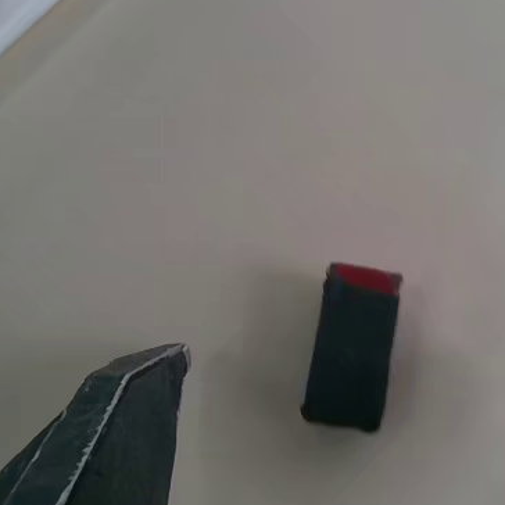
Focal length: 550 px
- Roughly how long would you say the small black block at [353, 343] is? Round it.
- 3 cm.
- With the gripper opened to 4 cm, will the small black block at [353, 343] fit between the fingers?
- Yes.
